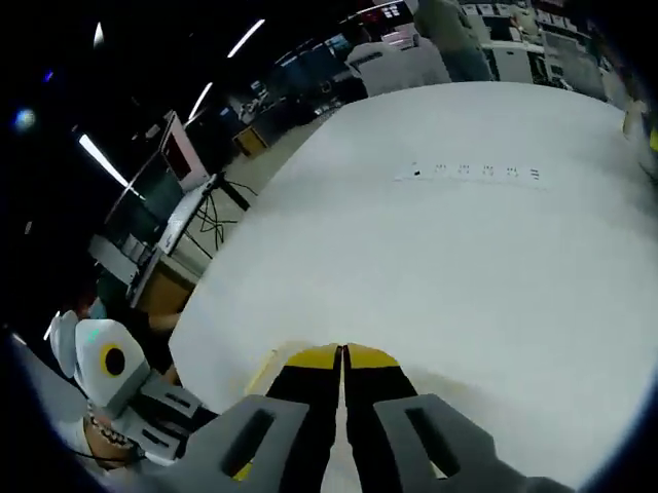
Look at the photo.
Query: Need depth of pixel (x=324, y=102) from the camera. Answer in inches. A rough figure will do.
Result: Seen from the camera, pixel (x=324, y=102) lies at a depth of 164 inches.
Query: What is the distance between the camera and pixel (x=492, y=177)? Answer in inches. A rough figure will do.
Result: In camera coordinates, pixel (x=492, y=177) has a depth of 10 inches.
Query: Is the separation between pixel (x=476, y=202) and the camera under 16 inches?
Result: Yes
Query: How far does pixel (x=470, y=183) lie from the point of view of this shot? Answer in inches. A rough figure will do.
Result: Relative to the camera, pixel (x=470, y=183) sits at a depth of 11 inches.
